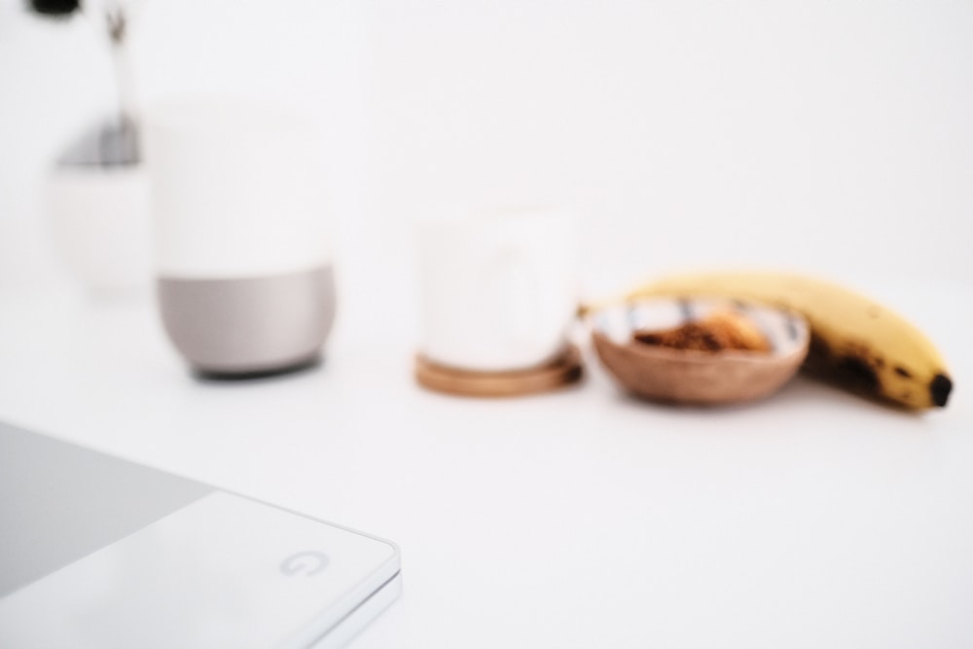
<question>i wonder if the white ceramic mug is wider than 57 mm</question>
<answer>Yes</answer>
<question>What's the distance to the wooden coaster from the camera position in mm?</question>
<answer>420 mm</answer>
<question>How long does the wooden coaster measure from end to end in mm?</question>
<answer>89 mm</answer>
